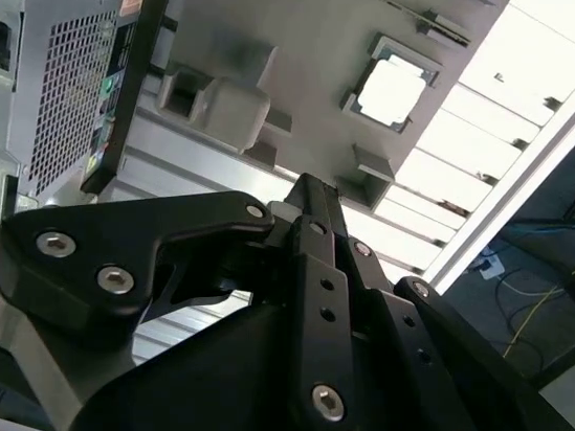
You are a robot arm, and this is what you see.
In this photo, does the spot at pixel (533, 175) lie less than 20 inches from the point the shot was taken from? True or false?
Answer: True.
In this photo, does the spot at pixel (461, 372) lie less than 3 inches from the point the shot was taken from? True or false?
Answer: False.
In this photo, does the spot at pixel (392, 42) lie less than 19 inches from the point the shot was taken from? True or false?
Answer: True.
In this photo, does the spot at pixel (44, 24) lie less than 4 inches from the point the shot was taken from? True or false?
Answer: False.
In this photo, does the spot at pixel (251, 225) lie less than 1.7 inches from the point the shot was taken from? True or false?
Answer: False.
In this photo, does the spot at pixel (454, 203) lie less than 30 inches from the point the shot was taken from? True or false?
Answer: True.
